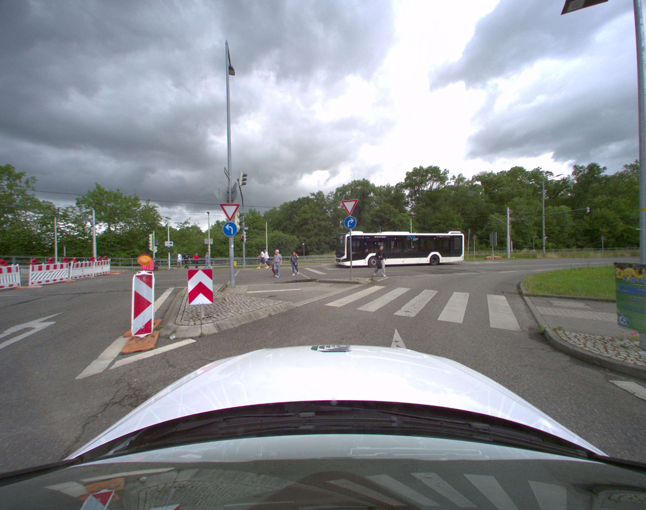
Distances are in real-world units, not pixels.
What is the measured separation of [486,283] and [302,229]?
55.8m

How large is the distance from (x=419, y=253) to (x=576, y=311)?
52.2 feet

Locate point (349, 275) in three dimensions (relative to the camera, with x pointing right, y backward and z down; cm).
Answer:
(125, -1410, 129)

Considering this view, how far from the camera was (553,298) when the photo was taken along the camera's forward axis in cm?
710

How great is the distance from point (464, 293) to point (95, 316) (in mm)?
10744

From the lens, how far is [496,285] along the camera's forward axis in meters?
10.1

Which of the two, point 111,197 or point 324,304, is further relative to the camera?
point 111,197

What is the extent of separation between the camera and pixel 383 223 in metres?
49.8

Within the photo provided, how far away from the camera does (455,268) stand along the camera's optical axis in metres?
18.3

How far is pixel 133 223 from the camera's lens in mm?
31608

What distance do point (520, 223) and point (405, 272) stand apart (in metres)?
55.9

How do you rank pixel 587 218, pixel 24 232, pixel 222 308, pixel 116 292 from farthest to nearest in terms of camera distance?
pixel 587 218 > pixel 24 232 > pixel 116 292 > pixel 222 308

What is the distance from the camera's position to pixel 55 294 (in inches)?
370

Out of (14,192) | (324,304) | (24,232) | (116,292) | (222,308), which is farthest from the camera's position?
(14,192)

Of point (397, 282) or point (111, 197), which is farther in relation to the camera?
point (111, 197)

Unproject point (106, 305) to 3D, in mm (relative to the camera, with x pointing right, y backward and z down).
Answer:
(-6639, -7253, 1550)

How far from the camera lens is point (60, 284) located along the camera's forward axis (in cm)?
1227

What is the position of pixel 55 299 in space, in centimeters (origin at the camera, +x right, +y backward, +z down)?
(-929, -826, 156)

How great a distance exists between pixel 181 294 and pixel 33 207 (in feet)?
133

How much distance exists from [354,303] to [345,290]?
211cm

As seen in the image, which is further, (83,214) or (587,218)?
(587,218)

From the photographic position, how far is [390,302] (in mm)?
7095

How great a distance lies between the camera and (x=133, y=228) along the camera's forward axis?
3240cm
